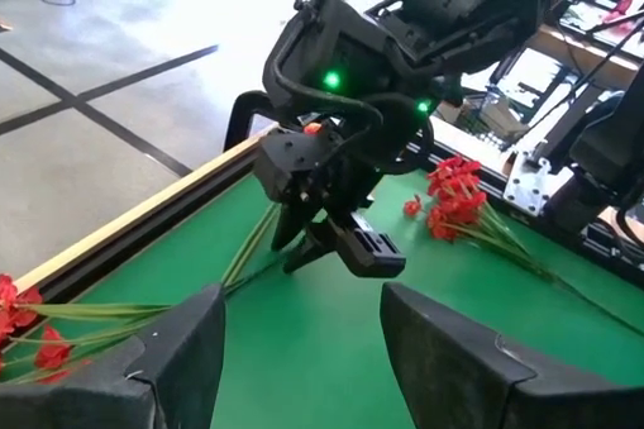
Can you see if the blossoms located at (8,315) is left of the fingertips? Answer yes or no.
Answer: yes
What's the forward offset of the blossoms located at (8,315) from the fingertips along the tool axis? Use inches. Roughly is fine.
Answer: 6
